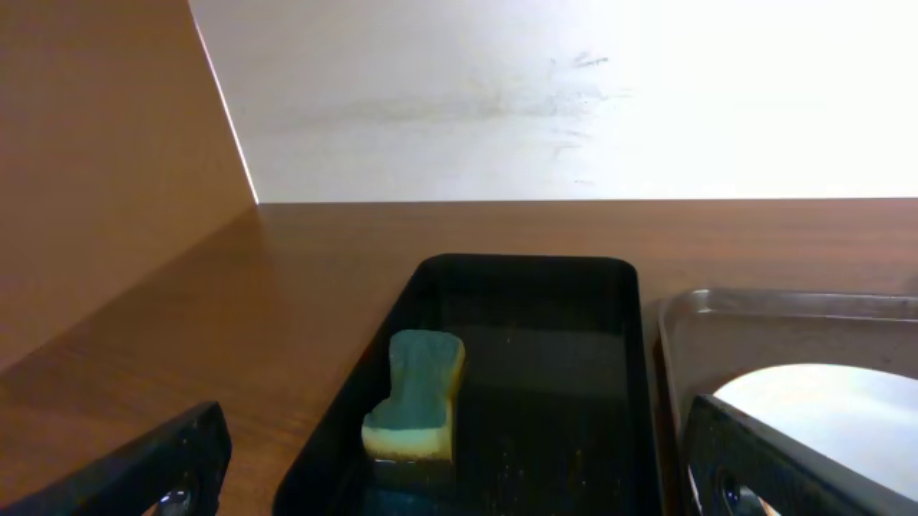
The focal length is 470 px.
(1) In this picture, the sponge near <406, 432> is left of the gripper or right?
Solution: left
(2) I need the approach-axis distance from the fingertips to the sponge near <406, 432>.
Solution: about 0.131 m
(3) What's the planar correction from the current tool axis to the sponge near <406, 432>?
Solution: 0.031 m left and 0.141 m down
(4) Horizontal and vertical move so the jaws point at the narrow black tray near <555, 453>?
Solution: 0.059 m right and 0.159 m down
